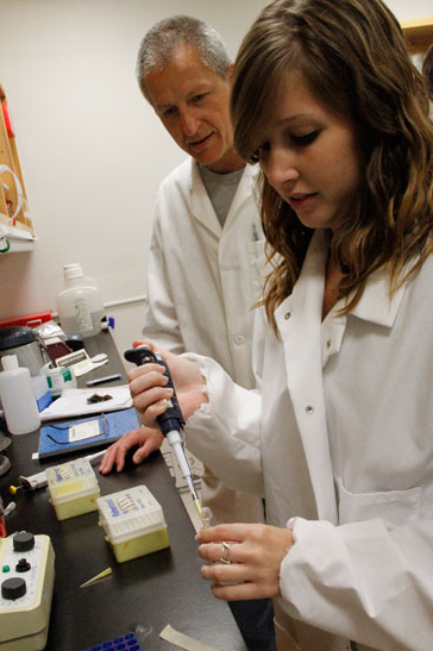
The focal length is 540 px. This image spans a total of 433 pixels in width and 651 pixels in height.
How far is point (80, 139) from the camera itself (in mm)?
3506

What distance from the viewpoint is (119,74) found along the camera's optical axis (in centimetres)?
348

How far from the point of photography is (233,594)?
2.40ft

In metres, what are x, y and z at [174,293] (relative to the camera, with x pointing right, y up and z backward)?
(-0.14, 0.11, -1.84)

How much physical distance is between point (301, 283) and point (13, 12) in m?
3.23

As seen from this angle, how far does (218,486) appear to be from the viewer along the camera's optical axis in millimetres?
1631

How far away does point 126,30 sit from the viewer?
11.4ft

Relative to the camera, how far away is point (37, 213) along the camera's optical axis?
3529mm

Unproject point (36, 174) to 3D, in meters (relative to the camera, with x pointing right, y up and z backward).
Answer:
(-1.16, 0.97, -3.48)

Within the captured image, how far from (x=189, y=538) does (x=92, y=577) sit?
0.20m

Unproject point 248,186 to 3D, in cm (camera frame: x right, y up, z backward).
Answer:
(10, 44, -173)

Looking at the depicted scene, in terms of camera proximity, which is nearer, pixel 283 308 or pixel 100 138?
pixel 283 308

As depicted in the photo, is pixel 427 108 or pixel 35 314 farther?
pixel 35 314

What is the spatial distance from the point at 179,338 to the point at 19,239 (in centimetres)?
128

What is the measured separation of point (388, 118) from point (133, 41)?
316 centimetres

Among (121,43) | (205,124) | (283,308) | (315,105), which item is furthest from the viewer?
(121,43)

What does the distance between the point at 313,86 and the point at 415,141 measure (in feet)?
0.58

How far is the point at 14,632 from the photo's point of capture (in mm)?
809

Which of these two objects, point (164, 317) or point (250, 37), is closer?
point (250, 37)

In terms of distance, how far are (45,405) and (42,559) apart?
1.07m

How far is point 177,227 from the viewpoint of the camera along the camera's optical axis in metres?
1.86

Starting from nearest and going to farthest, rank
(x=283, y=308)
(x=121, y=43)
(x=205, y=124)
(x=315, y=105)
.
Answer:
1. (x=315, y=105)
2. (x=283, y=308)
3. (x=205, y=124)
4. (x=121, y=43)

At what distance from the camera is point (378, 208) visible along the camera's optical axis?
33.6 inches
